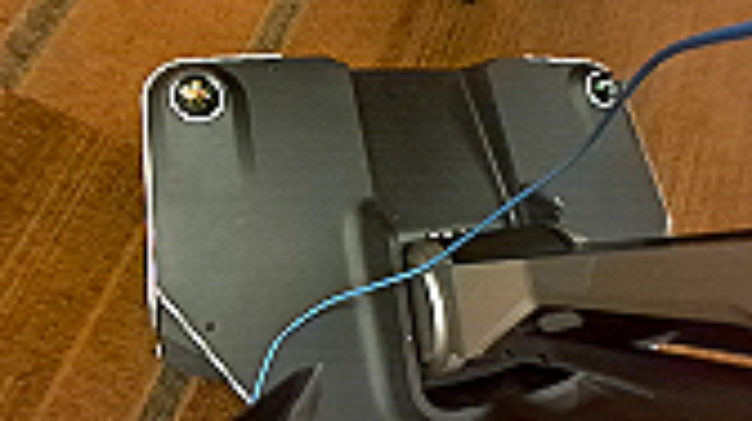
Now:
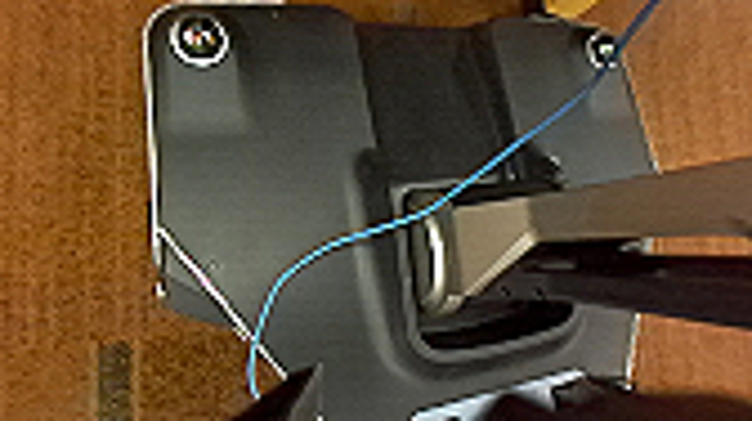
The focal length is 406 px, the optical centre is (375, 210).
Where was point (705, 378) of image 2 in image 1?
out of view
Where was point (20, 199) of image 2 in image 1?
[74, 45]
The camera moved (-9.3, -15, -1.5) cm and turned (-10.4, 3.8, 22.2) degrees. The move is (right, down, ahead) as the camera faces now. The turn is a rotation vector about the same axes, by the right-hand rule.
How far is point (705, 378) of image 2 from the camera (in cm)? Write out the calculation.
Same point in image 1: out of view, so can't triangulate
Estimated depth ≈ 98.1 cm
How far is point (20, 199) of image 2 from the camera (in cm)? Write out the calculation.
Same point in image 1: (74, 45)
Lens distortion: small
Without the rotation = (74, 45) rotated by (10.4, -3.8, -22.2) degrees = (-54, 95)
Disparity in y = 95 - 199 = -104 px
Pixels from centre = 95 - 210 = -115 px
Depth = (focal length · move down - pixels from centre · move ahead) / disparity = (406 · (-15) - (-115) · (-1.5)) / (-104) = (-6090 - 172.5) / (-104) = -6262.5 / (-104) = 60.2 cm
